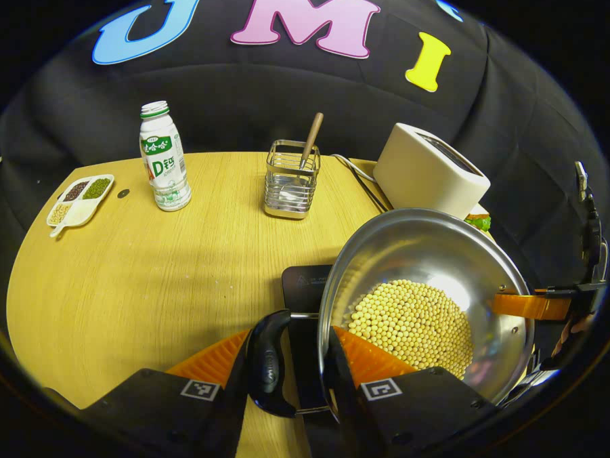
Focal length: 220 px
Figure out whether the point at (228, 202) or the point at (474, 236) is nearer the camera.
point at (474, 236)

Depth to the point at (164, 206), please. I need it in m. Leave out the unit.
0.297

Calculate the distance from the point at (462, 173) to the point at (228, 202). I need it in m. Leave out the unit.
0.372

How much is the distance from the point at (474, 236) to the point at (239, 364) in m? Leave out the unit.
0.273

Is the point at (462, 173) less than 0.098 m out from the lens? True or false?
False.

